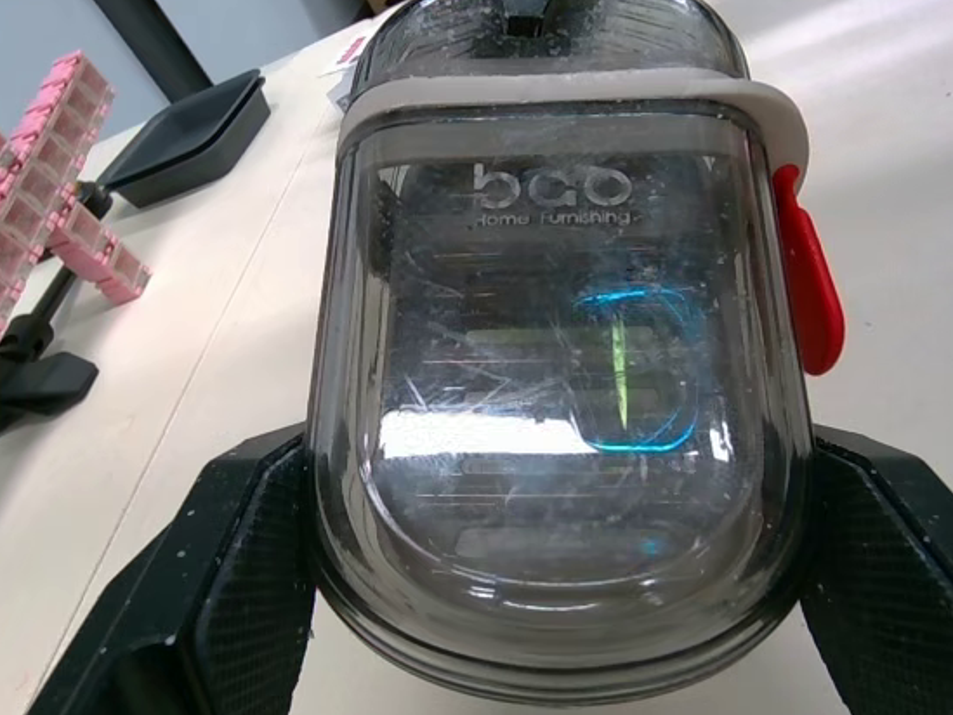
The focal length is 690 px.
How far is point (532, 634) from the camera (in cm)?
7.5
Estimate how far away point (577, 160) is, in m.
0.094
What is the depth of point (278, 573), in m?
0.078
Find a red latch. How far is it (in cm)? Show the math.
Location: (813, 299)
Edge pixels: (787, 165), (828, 367)
Size in pixels = √((828 - 787)² + (367 - 165)²) = 206 px
Actual size ≈ 3.1 cm
Depth = focal length × actual size / size in pixels = 690 × 3.1 / 206 = 10.4 cm
